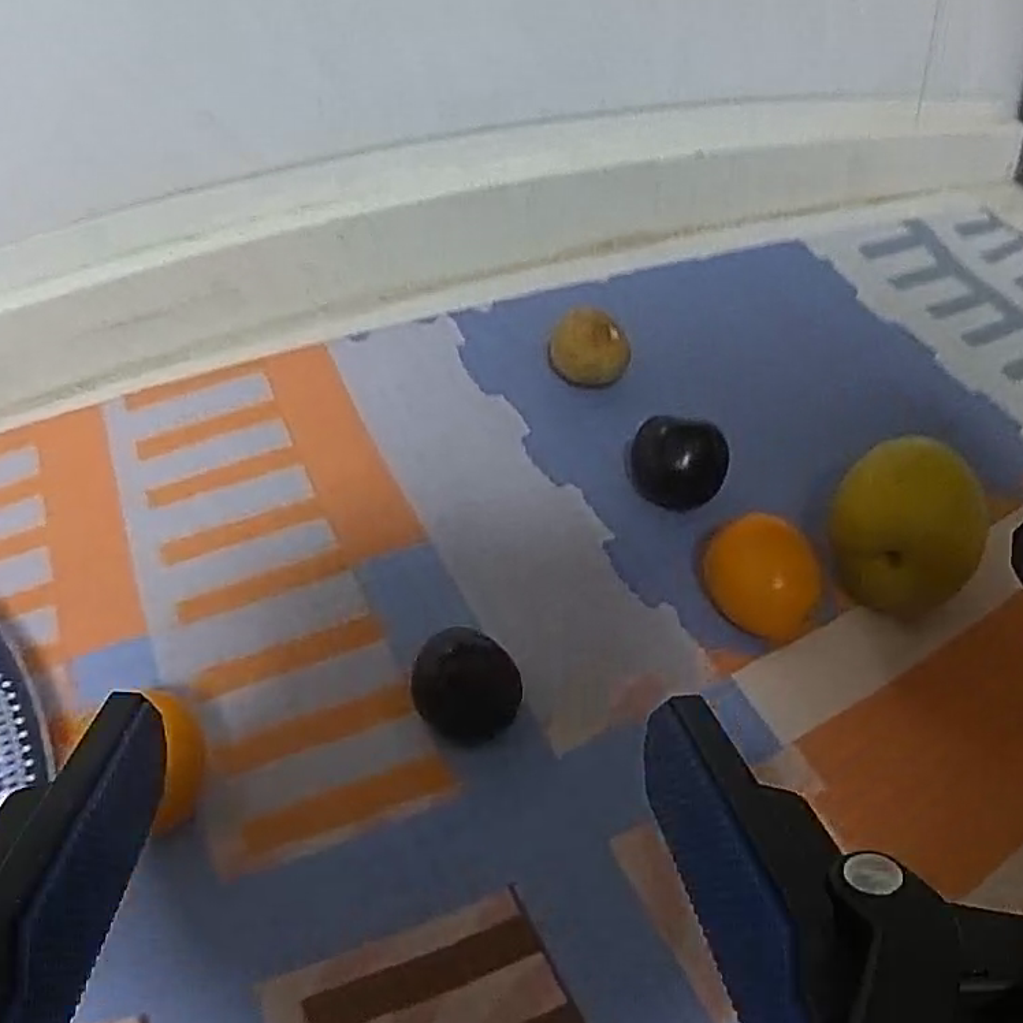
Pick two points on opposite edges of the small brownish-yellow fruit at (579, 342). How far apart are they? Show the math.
Real size ≈ 2.9 cm
Endpoints: (555, 326), (624, 372)
Apparent size = √((624 - 555)² + (372 - 326)²) = 83 px
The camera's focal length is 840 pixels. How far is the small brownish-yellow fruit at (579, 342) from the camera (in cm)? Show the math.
Distance = focal length · real size / apparent size = 840 · 2.9 / 83 = 29.3 cm
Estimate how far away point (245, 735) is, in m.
0.203
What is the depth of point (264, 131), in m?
0.293
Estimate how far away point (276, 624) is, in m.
0.228
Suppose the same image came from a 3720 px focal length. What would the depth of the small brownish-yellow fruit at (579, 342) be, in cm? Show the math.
Distance = focal length · real size / apparent size = 3720 · 2.9 / 83 = 130.0 cm
